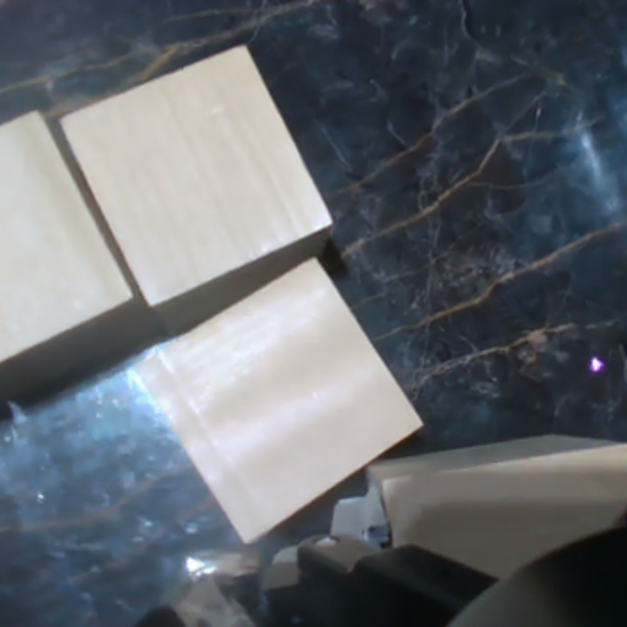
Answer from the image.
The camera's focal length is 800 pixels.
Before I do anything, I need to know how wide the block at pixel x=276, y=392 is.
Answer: 6 centimeters.
